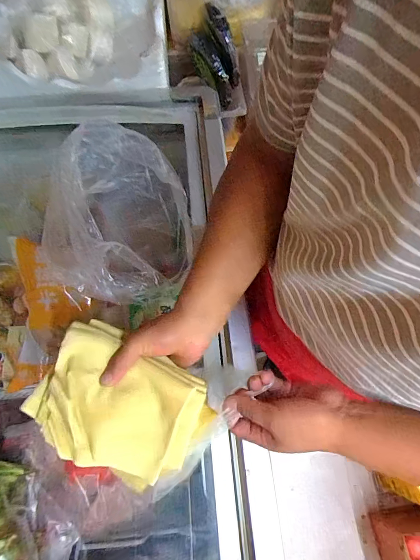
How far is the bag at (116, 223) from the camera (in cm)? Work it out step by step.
Edges: (116, 122), (116, 304)
True size: about 31.8 cm
Size in the image = 304 - 122 = 182 px
Focal length: about 320 px
Distance from the camera = focal length * true size / size in the image = 320 * 31.8 / 182 = 55.9 cm
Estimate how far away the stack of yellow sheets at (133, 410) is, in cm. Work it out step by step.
Edges: (62, 341), (211, 432)
True size: about 21.3 cm
Size in the image = sqrt((211 - 62)^2 + (432 - 341)^2) = 175 px
Distance from the camera = focal length * true size / size in the image = 320 * 21.3 / 175 = 38.9 cm
